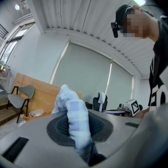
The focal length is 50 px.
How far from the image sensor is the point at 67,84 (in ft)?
4.295

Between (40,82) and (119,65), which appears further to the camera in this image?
(119,65)

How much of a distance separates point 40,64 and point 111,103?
2614mm

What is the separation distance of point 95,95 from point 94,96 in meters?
0.060

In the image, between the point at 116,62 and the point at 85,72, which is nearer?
the point at 85,72

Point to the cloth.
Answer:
(71,111)

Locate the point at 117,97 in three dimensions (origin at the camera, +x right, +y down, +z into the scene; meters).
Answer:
(1.404, 0.551, 1.823)

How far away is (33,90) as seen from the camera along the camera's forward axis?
31.13 inches

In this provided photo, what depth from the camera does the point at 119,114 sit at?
17.8 centimetres

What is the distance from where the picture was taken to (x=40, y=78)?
3.099 feet

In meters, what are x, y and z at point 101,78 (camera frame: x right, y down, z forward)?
(0.582, -0.193, 1.637)

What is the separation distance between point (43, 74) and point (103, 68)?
184.3cm

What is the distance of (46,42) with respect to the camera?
3.321 feet

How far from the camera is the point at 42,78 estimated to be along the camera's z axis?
96.3cm

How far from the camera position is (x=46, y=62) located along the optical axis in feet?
3.310

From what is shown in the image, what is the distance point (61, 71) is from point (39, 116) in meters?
1.177

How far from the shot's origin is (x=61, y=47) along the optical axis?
1140 millimetres
